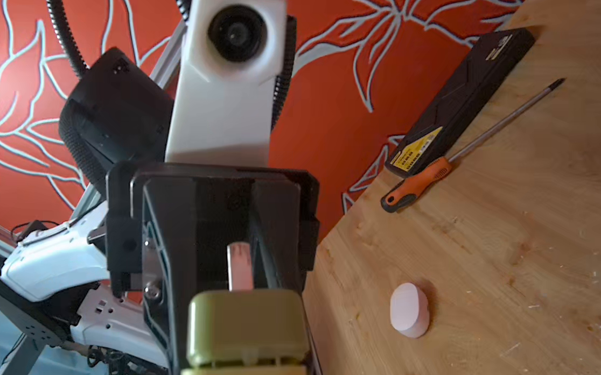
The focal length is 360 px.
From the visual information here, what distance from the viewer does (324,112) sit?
2.338ft

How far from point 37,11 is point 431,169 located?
0.668 metres

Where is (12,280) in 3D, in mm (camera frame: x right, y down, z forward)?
(-319, 95, 353)

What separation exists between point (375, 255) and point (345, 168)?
8.68 inches

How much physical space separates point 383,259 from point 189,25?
19.08 inches

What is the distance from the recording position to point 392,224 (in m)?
0.600

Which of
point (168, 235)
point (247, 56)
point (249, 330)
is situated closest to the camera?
point (249, 330)

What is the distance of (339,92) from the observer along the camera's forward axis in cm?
70.3

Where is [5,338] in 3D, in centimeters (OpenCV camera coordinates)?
(-100.1, 47.7, 107.0)

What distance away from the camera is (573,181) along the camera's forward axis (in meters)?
0.414

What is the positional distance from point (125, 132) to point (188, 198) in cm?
9.5

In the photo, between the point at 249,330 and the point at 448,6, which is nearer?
the point at 249,330

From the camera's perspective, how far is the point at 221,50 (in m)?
0.150

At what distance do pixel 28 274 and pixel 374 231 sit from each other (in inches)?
19.61

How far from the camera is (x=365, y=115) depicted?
0.730 m

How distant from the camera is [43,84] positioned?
0.588 m

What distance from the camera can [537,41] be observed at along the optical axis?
0.584 meters

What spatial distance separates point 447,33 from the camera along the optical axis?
0.710m

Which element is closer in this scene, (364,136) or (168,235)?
(168,235)

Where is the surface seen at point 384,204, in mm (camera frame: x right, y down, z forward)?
(128, 26, 597)

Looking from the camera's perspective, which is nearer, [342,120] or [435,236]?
[435,236]

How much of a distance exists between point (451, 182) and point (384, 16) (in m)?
0.306

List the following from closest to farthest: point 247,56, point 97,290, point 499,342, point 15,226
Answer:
point 247,56, point 499,342, point 97,290, point 15,226
